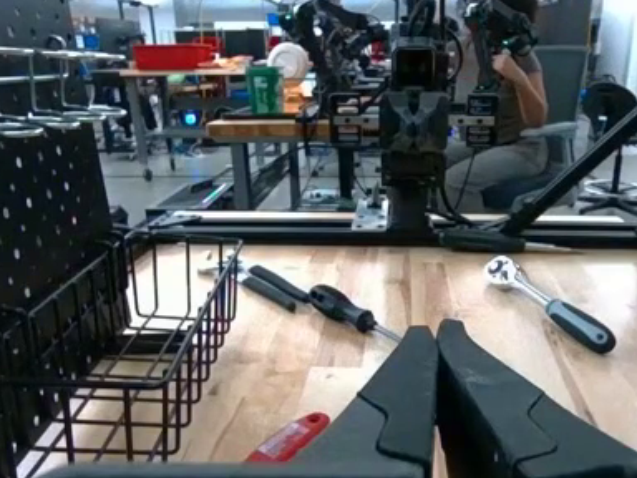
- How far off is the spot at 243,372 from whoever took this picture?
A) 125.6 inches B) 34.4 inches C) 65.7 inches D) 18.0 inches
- D
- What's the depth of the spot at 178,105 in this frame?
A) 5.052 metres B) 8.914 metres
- A
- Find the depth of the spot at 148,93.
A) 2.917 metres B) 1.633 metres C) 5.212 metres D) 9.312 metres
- C
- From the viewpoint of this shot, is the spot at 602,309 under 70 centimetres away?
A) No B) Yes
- B
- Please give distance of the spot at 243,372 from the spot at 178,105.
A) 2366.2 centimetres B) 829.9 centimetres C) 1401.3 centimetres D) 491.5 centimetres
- D
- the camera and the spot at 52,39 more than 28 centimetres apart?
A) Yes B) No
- A
